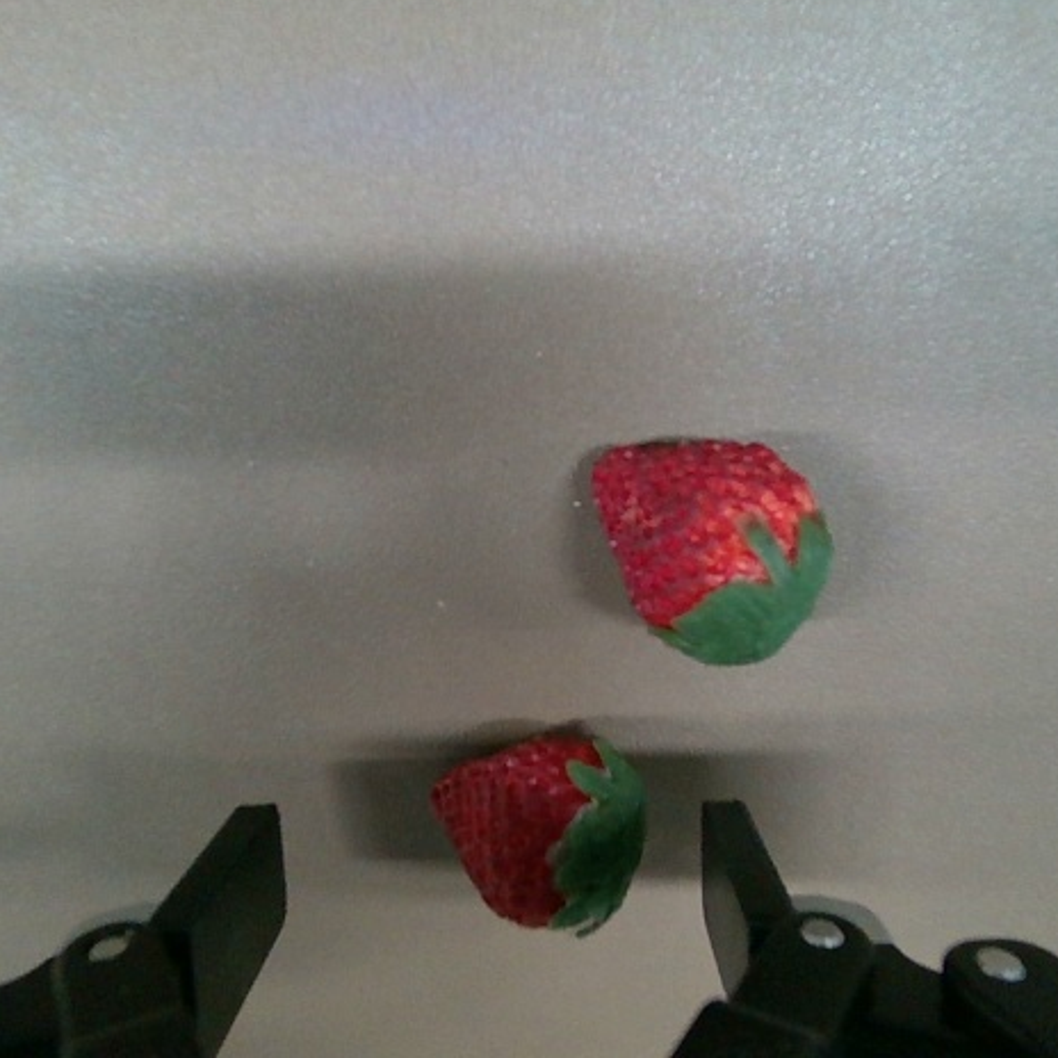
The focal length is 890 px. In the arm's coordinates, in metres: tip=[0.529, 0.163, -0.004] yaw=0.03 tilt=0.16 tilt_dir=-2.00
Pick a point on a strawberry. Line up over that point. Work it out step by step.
Strawberry: pixel (546, 826)
Where the gripper would land: (492, 835)
Gap right in the image ≈ 0.012 m
Gap up in the image ≈ 0.019 m
Image right, in the arm's axes = (cos(yaw), sin(yaw)) = (cos(0.03), sin(0.03)) = (1.000, 0.030)
Image up, in the arm's axes = (-sin(yaw), cos(yaw)) = (-0.030, 1.000)
Move = gap right × image right + gap up × image up = 0.012 × (1.000, 0.030) + 0.019 × (-0.030, 1.000) = (0.011, 0.019) m
New position = tip + move = (0.529, 0.163) + (0.011, 0.019) = (0.540, 0.182) m
Distance to move = √(0.011² + 0.019²) = 0.022 m
Lined up before the move (within 0.02 m)? 0.022 ≥ 0.02, so no
